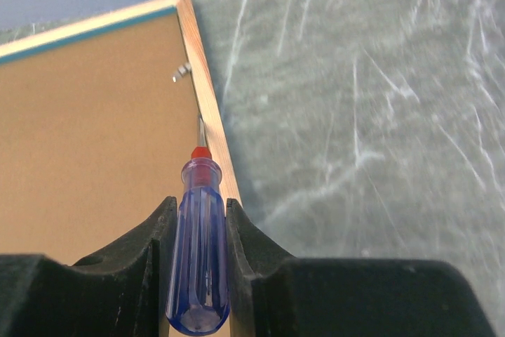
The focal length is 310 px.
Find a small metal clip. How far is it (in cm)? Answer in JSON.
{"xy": [184, 69], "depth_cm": 28.5}
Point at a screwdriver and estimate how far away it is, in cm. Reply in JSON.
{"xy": [198, 307], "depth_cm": 10.2}
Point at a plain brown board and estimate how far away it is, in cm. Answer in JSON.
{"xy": [51, 149], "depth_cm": 27.8}
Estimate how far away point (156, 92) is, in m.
0.28
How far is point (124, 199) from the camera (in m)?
0.25
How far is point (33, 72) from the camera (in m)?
0.31
